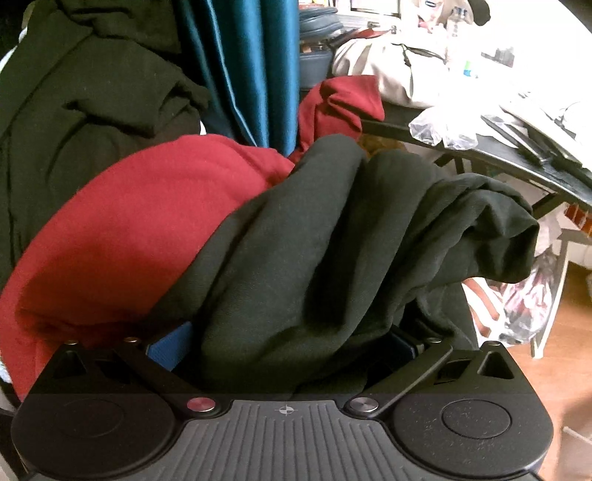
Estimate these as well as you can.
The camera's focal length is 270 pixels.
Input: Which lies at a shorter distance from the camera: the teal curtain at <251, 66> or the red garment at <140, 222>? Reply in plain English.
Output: When the teal curtain at <251, 66> and the red garment at <140, 222> are compared by distance to the camera, the closer is the red garment.
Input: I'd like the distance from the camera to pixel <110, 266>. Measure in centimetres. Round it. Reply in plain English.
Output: In camera coordinates, pixel <110, 266> has a depth of 12 cm.
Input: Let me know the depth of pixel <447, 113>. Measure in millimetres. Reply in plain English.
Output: Pixel <447, 113> appears at a camera distance of 310 mm.
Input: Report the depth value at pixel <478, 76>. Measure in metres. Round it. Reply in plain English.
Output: The distance from the camera to pixel <478, 76> is 0.42 m.
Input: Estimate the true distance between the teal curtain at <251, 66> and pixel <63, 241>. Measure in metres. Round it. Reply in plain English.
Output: The vector from the teal curtain at <251, 66> to pixel <63, 241> has a length of 0.29 m.
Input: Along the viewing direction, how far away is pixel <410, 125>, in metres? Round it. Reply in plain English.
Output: Pixel <410, 125> has a depth from the camera of 0.32 m.
